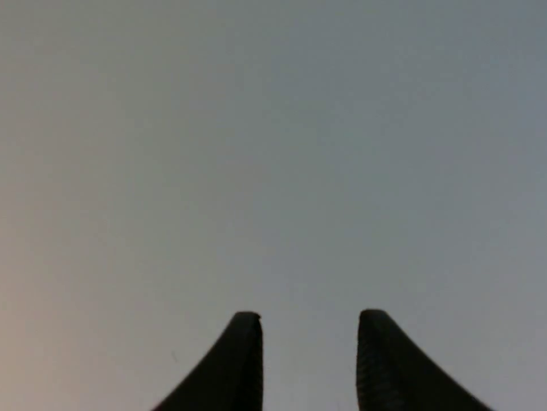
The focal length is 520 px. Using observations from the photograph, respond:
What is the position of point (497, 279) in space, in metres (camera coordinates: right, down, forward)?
(0.238, 0.078, 0.541)

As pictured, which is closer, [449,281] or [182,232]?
[182,232]

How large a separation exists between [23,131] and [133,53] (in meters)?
0.121

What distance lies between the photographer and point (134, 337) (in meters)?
0.504

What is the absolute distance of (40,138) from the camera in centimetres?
47.5

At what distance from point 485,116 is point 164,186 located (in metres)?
0.326

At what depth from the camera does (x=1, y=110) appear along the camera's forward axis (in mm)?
471

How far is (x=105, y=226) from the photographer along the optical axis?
0.488 m

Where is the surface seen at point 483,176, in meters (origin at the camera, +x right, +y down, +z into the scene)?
(0.217, -0.030, 0.528)

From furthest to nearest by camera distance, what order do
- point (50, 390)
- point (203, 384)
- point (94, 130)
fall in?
point (50, 390) > point (94, 130) > point (203, 384)

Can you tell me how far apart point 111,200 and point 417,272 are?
0.311 metres

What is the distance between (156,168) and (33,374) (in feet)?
0.781

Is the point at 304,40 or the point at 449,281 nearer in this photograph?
the point at 304,40

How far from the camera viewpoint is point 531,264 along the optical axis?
539 millimetres

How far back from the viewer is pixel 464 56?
1.671ft

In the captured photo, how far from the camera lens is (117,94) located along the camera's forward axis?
0.469 m

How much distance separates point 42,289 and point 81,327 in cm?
5.1

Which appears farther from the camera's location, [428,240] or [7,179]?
[428,240]

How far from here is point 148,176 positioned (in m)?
0.483

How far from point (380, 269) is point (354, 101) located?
0.170 metres

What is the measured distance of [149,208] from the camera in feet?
1.601

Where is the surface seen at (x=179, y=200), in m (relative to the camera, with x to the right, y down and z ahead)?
(-0.088, -0.004, 0.489)

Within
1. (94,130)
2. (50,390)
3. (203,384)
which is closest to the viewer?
(203,384)
